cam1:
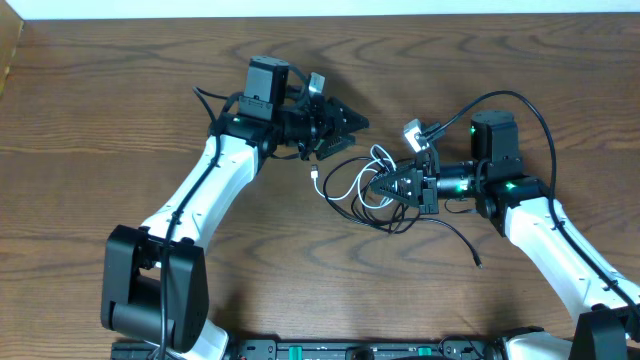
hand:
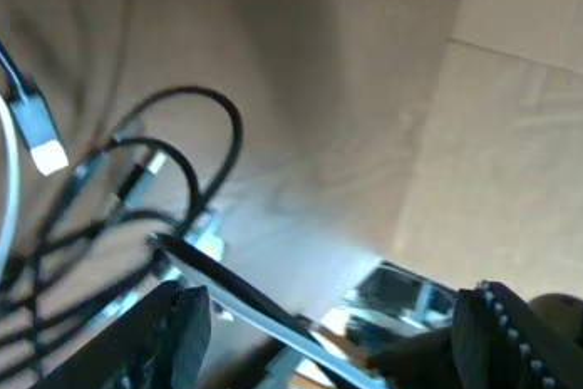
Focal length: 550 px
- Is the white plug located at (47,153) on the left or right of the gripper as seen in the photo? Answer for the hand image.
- Left
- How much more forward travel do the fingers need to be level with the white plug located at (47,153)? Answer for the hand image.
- Approximately 6.0 in
